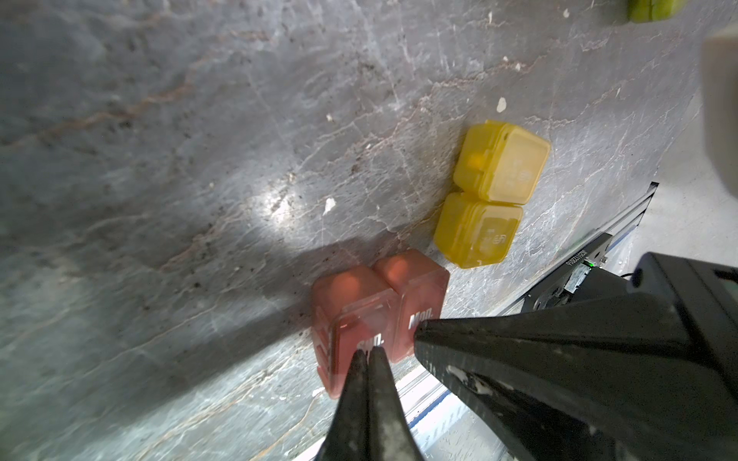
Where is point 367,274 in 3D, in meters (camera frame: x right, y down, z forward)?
(0.000, 0.020, 0.102)

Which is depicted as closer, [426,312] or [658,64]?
[426,312]

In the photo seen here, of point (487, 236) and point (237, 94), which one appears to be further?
point (487, 236)

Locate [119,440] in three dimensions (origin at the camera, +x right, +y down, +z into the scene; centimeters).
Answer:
(-7.6, 6.3, 7.9)

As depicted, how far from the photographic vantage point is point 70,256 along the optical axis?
0.189 feet

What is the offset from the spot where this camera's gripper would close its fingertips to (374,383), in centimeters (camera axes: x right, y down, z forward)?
(0.2, -0.5, -1.9)

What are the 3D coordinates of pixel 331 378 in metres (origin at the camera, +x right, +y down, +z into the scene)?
(-0.013, 0.052, 0.091)

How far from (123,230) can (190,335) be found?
36mm

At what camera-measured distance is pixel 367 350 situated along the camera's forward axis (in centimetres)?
9.4

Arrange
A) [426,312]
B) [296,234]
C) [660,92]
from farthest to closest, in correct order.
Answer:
[660,92]
[426,312]
[296,234]

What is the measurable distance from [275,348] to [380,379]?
0.149 feet

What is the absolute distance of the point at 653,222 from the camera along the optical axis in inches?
18.14

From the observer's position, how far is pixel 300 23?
0.066 metres

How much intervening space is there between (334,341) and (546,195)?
0.616 feet

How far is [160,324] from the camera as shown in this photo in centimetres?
7.3

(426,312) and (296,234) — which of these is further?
(426,312)

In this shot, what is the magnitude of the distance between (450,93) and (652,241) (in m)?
0.610

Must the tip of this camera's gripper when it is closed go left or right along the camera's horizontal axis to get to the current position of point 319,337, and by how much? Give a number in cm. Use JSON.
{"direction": "left", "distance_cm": 1.8}

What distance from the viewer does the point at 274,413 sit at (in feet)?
0.370

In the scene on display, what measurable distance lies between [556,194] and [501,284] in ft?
0.260

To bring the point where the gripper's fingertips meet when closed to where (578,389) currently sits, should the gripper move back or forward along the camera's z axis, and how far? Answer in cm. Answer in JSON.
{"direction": "back", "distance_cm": 3.1}

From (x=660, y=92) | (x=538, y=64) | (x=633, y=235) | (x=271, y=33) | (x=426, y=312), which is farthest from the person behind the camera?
(x=633, y=235)

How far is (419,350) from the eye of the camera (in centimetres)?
10.5

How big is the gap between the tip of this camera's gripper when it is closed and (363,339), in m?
0.012

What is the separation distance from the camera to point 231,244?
0.076 metres

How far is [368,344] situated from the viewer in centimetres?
9.3

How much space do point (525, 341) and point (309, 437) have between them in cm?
12.0
